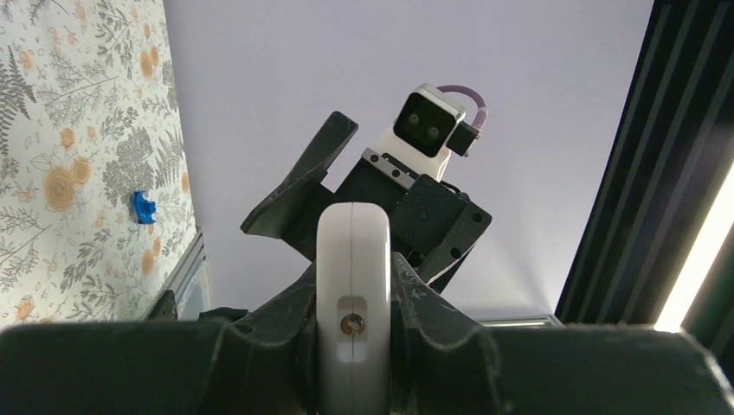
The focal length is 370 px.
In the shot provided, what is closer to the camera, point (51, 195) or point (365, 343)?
point (365, 343)

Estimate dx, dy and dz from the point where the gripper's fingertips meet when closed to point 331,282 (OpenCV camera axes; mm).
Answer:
(-6, -4, -71)

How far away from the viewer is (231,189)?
31.76 inches

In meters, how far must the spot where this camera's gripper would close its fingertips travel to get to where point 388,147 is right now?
0.162

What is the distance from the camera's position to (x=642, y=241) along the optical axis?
208.9 centimetres

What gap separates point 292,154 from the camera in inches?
31.27

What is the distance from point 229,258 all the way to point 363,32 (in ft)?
1.898

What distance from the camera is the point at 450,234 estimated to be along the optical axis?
0.813 ft

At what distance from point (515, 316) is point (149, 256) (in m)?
0.922

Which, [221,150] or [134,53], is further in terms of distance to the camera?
[221,150]

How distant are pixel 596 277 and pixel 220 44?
2.580 metres

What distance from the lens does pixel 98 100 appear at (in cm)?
44.2

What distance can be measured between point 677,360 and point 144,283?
650mm

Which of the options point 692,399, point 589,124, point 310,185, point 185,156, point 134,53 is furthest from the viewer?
point 589,124

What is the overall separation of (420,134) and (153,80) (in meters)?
0.514

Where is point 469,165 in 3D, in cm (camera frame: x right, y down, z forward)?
(22.7, -10.4, 83.9)

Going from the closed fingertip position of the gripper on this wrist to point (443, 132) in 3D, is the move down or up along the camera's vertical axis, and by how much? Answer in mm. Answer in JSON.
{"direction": "up", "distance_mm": 77}

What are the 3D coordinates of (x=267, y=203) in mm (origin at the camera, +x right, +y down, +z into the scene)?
(-55, -4, 203)

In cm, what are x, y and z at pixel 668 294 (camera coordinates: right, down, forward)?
(161.6, 44.7, 198.3)

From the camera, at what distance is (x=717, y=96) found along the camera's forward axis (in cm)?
167.4

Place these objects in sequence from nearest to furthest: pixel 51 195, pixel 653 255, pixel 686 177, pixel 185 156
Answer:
pixel 51 195
pixel 185 156
pixel 686 177
pixel 653 255

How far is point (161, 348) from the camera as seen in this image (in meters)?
0.033

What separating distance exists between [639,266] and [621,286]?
6.55 inches

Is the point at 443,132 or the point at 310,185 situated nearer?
the point at 310,185

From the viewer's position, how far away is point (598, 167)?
0.870 metres

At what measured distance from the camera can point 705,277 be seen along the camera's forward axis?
1749 millimetres

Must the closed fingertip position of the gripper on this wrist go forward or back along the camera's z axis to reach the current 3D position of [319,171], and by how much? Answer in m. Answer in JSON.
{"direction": "forward", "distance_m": 0.106}
